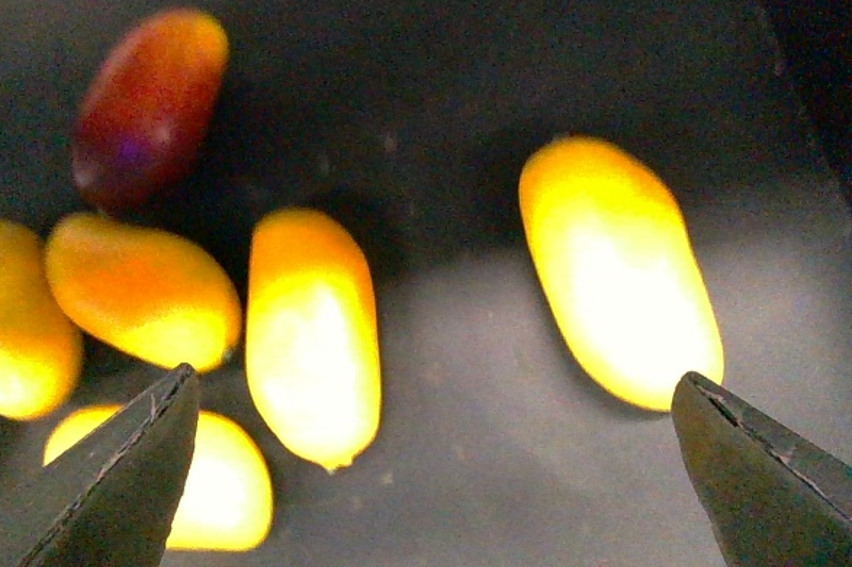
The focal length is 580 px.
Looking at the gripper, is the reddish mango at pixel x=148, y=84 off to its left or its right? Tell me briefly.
Left!
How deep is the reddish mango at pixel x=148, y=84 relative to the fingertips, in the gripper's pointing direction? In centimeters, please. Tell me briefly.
22.8 cm from the fingertips.
